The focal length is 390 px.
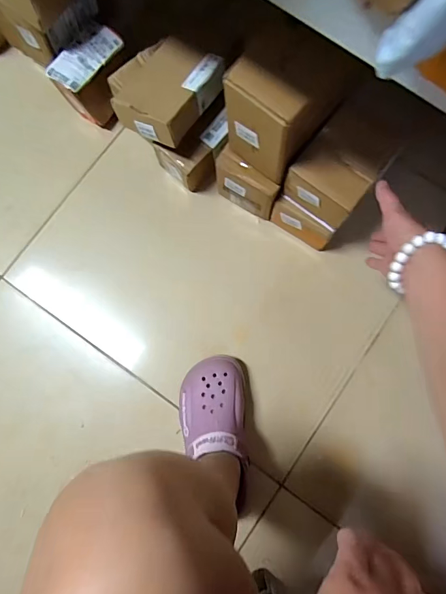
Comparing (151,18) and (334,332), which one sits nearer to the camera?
(334,332)

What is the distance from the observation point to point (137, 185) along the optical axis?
75.5 cm

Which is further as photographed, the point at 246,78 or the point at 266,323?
the point at 266,323

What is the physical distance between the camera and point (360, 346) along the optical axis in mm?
675

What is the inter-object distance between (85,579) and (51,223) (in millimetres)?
630

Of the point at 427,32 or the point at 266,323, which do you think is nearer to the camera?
the point at 427,32

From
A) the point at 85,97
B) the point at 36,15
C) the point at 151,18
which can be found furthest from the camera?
the point at 151,18

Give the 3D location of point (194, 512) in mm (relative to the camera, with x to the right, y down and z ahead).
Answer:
(-18, 139, 253)

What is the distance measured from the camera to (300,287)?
0.705 meters

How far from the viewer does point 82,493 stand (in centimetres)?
25.8

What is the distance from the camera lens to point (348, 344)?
680 mm

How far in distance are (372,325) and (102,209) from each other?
1.780 feet

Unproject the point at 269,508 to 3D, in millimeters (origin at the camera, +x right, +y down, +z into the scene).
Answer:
(76, 343, 635)

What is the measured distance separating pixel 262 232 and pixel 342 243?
145 millimetres

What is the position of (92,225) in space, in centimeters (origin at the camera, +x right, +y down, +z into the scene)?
(-24.8, -13.8, 76.0)

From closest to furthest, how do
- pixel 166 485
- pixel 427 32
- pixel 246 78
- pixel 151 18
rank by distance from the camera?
pixel 427 32 → pixel 166 485 → pixel 246 78 → pixel 151 18

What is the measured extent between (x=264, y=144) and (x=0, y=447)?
25.10 inches

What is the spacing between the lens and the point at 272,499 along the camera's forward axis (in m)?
0.636

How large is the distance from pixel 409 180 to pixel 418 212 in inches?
2.49

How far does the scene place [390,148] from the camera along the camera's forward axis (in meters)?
0.542

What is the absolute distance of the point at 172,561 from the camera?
0.224 m

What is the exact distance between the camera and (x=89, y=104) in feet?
2.303

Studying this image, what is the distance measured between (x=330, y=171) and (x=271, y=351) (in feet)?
1.087
